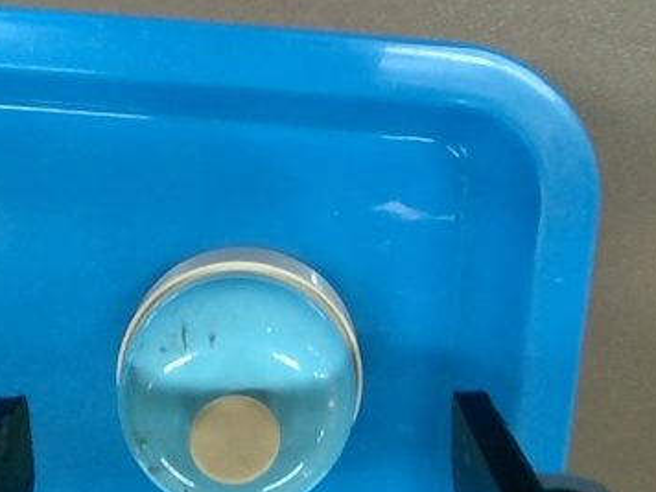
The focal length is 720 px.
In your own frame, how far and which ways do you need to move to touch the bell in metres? Left 0.000 metres, up 0.005 metres, back 0.000 metres
